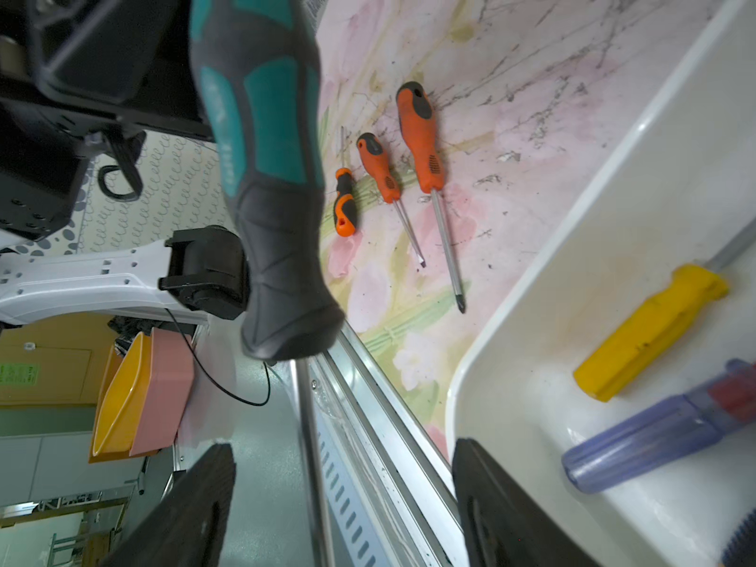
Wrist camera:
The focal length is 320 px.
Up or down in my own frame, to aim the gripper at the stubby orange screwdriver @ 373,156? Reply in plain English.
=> Move the gripper up.
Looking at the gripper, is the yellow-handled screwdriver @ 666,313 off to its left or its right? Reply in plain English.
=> Hmm, right.
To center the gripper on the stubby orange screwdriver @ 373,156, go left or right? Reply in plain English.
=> Right.
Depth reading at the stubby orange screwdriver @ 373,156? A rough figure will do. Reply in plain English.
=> Close to 32cm.
